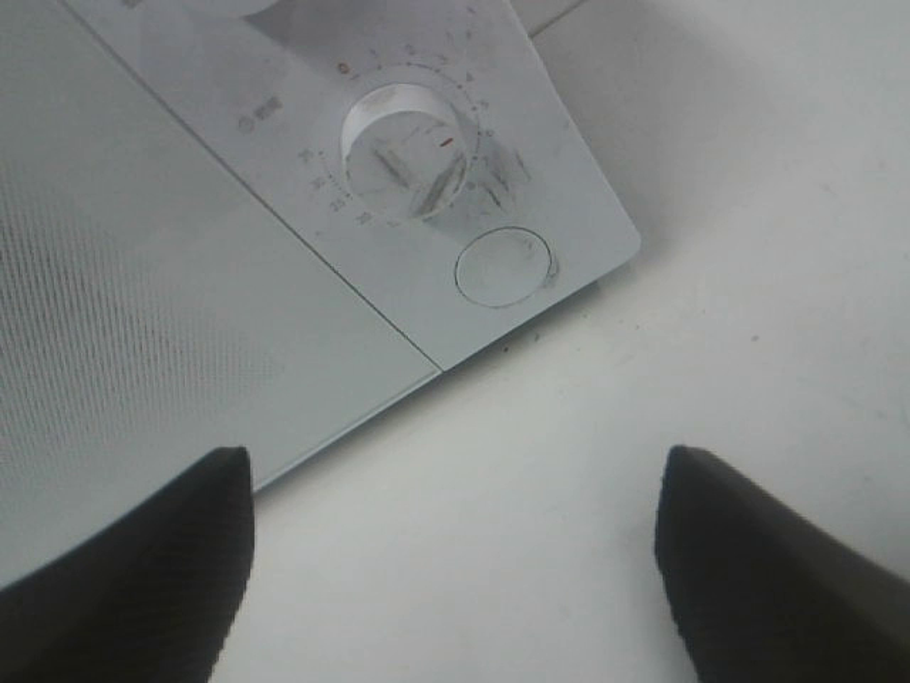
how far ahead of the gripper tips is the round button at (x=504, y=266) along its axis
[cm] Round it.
14 cm

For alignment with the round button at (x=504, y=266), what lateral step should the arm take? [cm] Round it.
right: 2 cm

